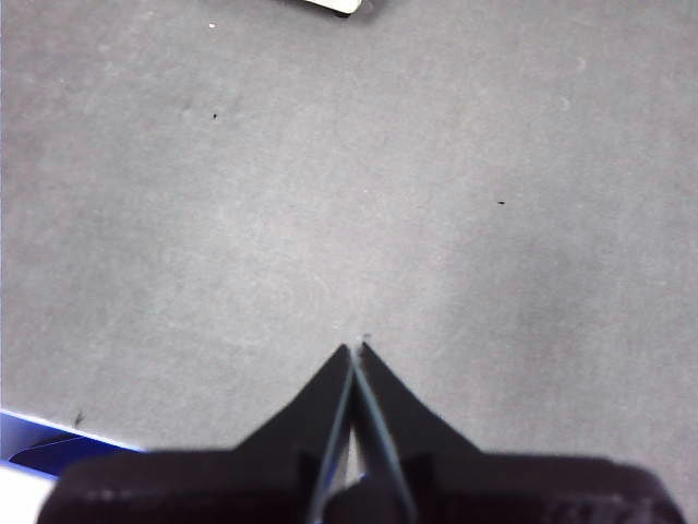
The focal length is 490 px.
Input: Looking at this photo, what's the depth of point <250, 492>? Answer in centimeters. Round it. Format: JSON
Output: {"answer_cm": 5}
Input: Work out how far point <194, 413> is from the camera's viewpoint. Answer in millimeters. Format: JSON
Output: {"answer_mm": 330}
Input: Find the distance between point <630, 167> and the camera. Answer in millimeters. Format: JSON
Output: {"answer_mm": 434}
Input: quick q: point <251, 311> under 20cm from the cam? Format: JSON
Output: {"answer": false}
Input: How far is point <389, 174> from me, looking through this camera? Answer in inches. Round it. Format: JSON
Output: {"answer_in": 16}
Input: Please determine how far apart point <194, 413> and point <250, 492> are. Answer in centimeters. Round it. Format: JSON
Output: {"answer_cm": 30}
